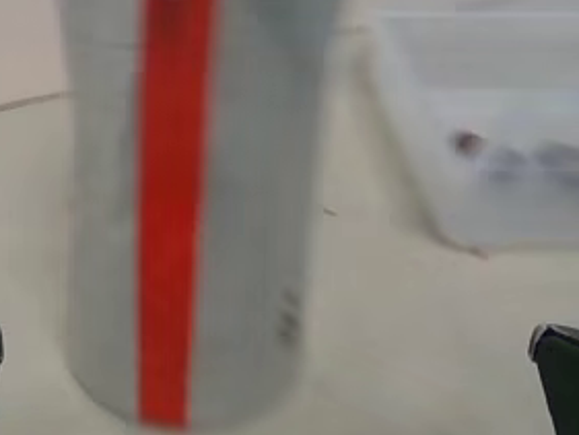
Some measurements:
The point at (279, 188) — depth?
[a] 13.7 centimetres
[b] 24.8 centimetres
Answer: [a] 13.7 centimetres
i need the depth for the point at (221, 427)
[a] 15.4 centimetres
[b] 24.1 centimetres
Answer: [a] 15.4 centimetres
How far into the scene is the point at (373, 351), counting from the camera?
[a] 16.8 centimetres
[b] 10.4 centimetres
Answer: [a] 16.8 centimetres
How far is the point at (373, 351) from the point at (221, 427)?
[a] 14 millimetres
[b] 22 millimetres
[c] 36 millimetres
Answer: [c] 36 millimetres
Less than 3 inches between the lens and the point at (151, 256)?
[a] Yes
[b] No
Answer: [b] No
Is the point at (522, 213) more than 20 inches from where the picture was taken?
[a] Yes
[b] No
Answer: [b] No
